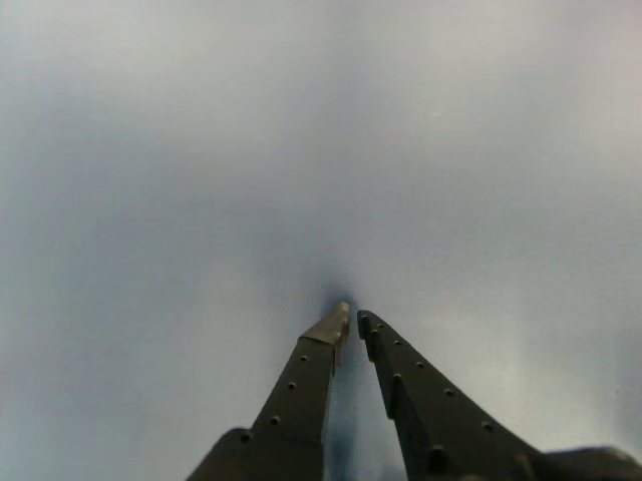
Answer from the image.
The camera sees pixel [505, 341] at a depth of 11.9 centimeters.
Judging by eye, pixel [252, 314] is 11.9 centimeters from the camera.
From pixel [169, 293] to pixel [184, 402] it is 5.5 centimeters.
From the viewpoint of this photo, pixel [280, 14] is 11.4 centimeters away.
The range from the camera to pixel [169, 293] is 12.0 centimeters.
